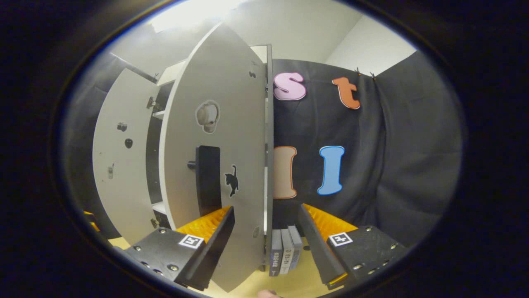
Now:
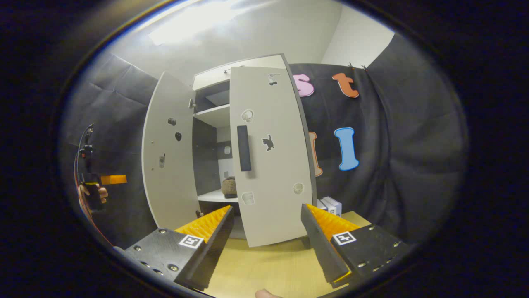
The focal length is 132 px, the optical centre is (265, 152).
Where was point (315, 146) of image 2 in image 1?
[293, 164]
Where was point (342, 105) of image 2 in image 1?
[337, 117]
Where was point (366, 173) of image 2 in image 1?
[347, 199]
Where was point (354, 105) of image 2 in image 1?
[351, 118]
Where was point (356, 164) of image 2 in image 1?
[338, 188]
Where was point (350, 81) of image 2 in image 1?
[353, 88]
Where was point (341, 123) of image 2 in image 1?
[332, 139]
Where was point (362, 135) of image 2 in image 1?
[353, 155]
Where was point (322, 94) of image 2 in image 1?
[315, 100]
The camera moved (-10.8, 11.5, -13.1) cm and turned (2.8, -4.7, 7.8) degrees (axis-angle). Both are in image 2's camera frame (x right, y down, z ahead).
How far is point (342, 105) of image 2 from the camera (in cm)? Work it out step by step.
Same point in image 1: (337, 117)
Lens distortion: too large to triangulate
Depth ~ 76.4 cm
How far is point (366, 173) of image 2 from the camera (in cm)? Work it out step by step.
Same point in image 1: (347, 199)
Lens distortion: too large to triangulate
Depth ~ 71.4 cm
